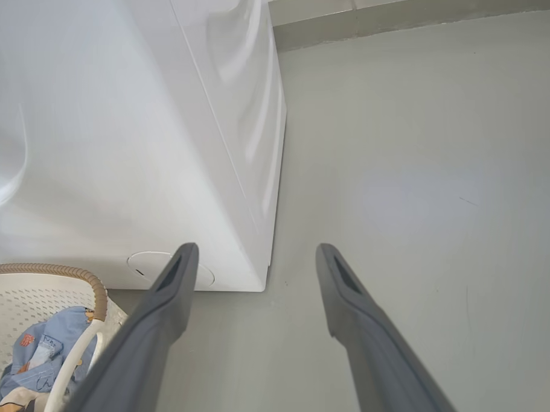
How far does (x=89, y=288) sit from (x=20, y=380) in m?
0.167

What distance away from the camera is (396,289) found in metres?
0.381

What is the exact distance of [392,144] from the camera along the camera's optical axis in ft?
1.743

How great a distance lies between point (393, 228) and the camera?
43.3cm

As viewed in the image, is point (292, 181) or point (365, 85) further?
point (365, 85)

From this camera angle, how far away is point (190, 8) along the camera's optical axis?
193mm

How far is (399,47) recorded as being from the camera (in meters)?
0.719

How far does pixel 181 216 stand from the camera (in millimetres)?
261

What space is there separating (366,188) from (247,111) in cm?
24.4

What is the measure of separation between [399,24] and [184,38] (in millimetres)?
761

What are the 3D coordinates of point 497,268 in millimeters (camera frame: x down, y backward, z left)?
(75, -375, -268)

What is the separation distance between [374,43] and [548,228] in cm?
57.6

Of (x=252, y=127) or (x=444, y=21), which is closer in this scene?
(x=252, y=127)

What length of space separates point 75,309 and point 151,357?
0.427 m

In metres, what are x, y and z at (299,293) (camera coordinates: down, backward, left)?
(0.116, -0.397, -0.033)

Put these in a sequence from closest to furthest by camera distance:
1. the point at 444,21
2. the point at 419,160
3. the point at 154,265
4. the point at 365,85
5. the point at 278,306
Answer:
the point at 154,265
the point at 278,306
the point at 419,160
the point at 365,85
the point at 444,21

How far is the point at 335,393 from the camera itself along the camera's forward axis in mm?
323

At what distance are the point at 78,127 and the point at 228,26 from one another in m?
0.169

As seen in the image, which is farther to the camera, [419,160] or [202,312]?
[419,160]

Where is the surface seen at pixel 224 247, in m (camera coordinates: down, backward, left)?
(0.042, -0.298, 0.051)

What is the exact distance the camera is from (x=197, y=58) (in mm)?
204

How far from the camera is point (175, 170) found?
214 mm

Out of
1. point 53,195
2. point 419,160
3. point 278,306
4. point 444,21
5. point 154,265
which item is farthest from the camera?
point 444,21
